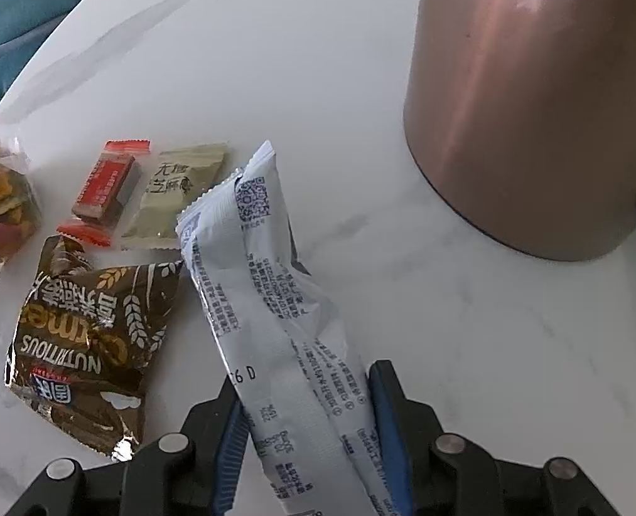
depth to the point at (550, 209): 12.3 centimeters
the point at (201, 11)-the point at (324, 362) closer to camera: the point at (324, 362)
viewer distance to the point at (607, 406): 12.2 centimeters
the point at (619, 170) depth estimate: 9.5 centimeters
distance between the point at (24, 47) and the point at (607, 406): 114.6 centimeters
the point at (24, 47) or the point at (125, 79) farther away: the point at (24, 47)
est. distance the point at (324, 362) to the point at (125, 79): 24.6 centimeters
